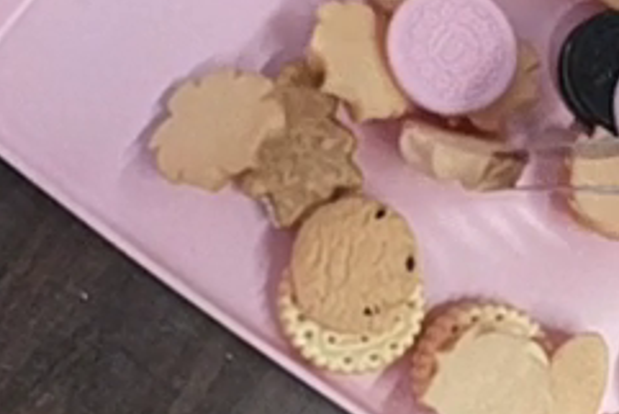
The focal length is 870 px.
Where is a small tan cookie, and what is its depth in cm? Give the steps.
Pixel: (214, 132)
Edges: (168, 179), (257, 75)
Size in pixels = √((257 − 168)² + (179 − 75)²) = 137 px
Actual size ≈ 4.3 cm
Depth = focal length × actual size ÷ size in pixels = 870 × 4.3 ÷ 137 = 27.3 cm
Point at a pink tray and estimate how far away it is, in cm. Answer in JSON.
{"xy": [122, 3], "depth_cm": 28.5}
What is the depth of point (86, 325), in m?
0.269
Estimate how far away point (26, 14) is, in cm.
27.7
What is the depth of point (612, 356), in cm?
29.8
